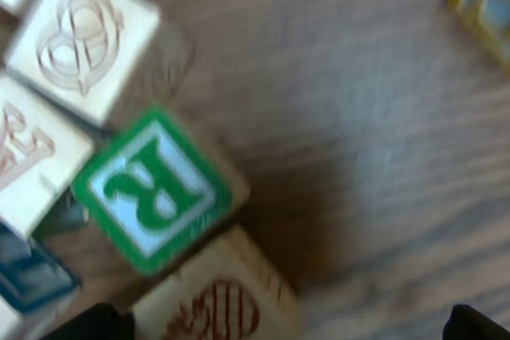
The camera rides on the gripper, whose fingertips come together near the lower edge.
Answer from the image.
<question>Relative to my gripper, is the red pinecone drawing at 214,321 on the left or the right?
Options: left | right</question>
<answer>left</answer>
